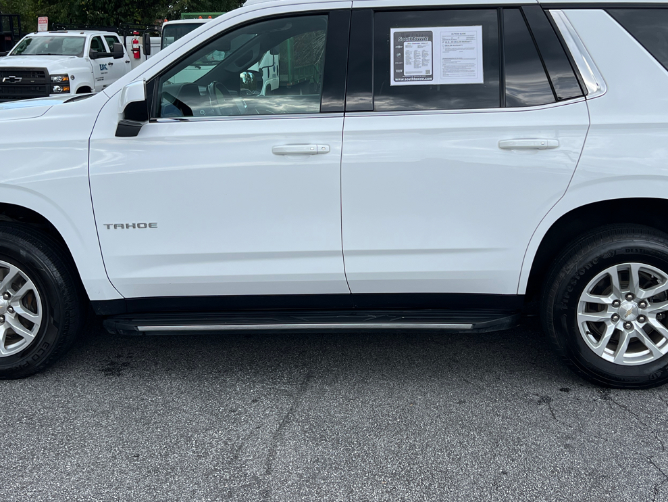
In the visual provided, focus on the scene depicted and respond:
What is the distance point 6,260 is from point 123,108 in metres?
0.97

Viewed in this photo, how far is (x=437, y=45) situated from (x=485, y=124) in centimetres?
47

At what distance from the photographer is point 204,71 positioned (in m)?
3.87

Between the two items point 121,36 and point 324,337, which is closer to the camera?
point 324,337

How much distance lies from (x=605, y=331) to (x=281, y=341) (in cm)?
187

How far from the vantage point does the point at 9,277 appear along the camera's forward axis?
4030 millimetres

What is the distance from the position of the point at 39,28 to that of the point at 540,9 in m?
22.6

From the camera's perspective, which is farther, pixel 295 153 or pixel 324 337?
pixel 324 337

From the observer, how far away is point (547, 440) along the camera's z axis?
3435 millimetres

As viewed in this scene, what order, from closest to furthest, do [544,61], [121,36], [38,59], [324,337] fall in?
[544,61] → [324,337] → [38,59] → [121,36]

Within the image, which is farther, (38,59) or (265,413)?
(38,59)

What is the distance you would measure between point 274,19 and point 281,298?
4.60 feet

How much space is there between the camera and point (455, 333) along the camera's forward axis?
4040mm

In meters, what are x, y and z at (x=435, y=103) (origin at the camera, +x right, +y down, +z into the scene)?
(0.50, -0.71, 3.71)

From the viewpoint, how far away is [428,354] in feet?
14.5

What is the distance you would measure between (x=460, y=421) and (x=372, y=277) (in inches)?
30.9

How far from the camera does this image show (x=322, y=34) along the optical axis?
3827mm

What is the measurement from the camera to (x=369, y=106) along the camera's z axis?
373cm

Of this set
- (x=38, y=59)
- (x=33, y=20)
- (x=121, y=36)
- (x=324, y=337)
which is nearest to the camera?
(x=324, y=337)

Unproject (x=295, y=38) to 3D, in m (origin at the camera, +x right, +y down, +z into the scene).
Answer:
(-0.19, -1.07, 3.86)

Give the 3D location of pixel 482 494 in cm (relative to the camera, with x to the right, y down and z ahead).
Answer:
(58, 93, 304)

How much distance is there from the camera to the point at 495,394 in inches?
153

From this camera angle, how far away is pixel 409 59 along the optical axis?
3.75 m
